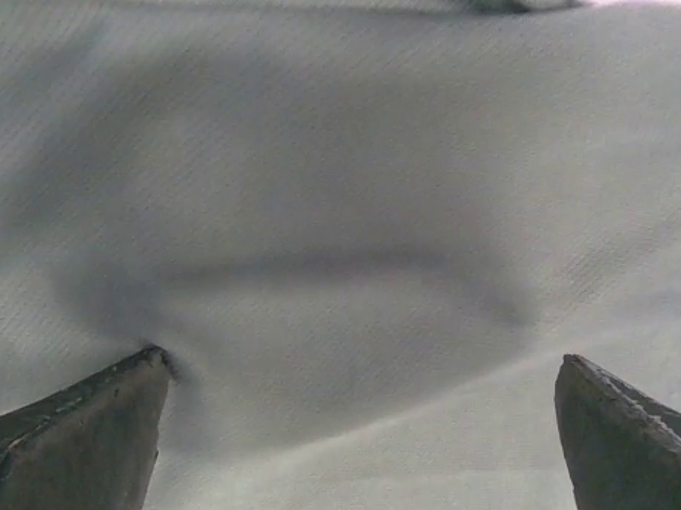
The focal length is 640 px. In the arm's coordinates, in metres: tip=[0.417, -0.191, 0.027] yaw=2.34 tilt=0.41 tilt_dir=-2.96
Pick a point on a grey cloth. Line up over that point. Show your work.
Grey cloth: pixel (138, 128)
Spot straight below the gripper: (353, 339)
Error right in the picture ≈ -0.041 m
Error up in the picture ≈ 0.056 m
Picture right, in the arm's axes = (cos(yaw), sin(yaw)) = (cos(2.34), sin(2.34)) = (-0.696, 0.718)
Picture up, in the arm's axes = (-sin(yaw), cos(yaw)) = (-0.718, -0.696)
Move = error right * picture right + error up * picture up = -0.041 * (-0.696, 0.718) + 0.056 * (-0.718, -0.696) = (-0.012, -0.068) m
Target = tip + move = (0.417, -0.191) + (-0.012, -0.068) = (0.405, -0.259) m
Length of the move = sqrt((-0.012)^2 + (-0.068)^2) = 0.069 m
Lined up to begin with (within 0.02 m)? 0.069 >= 0.02, so no
